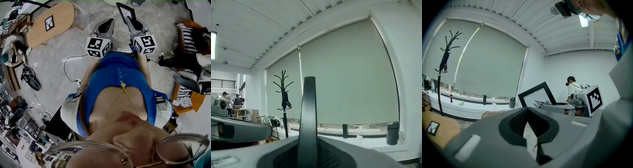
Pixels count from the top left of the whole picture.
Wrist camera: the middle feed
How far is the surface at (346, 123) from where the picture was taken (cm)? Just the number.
129.4

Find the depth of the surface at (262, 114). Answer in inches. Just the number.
92.7

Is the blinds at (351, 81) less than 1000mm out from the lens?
Nope.

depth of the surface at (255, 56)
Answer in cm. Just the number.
250.7

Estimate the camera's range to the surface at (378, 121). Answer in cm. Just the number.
105.7

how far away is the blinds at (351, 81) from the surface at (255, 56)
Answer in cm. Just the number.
324.2

